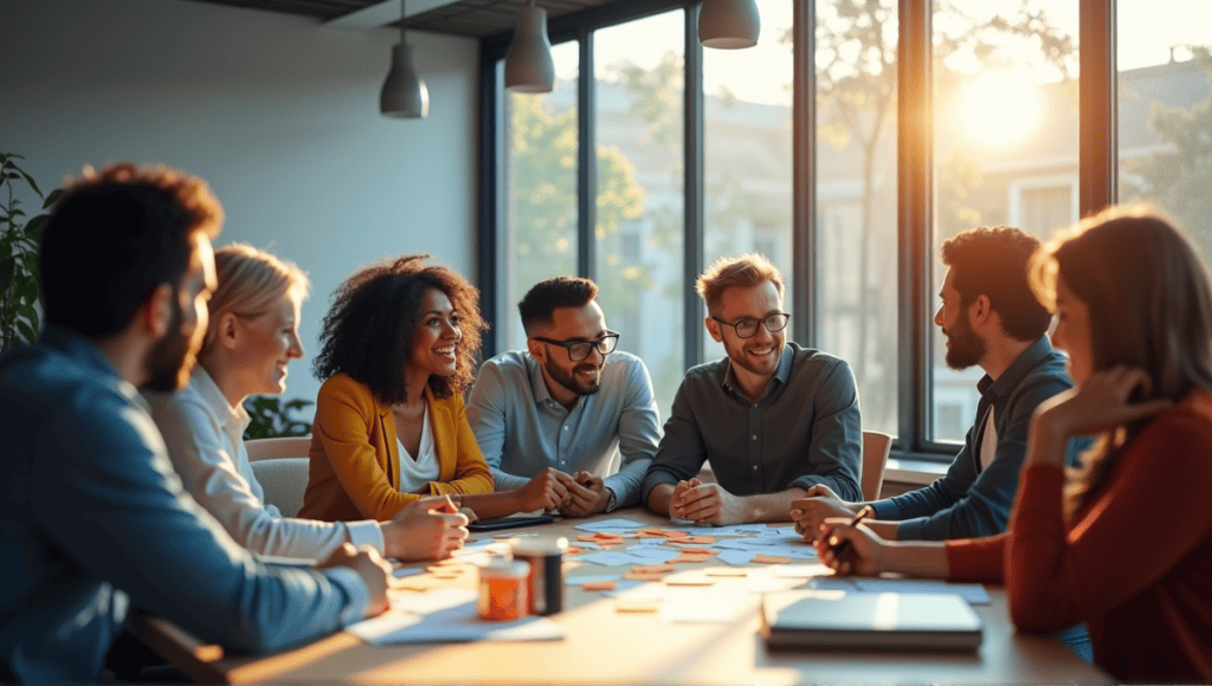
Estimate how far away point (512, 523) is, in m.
2.723
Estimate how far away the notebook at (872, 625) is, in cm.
156.8
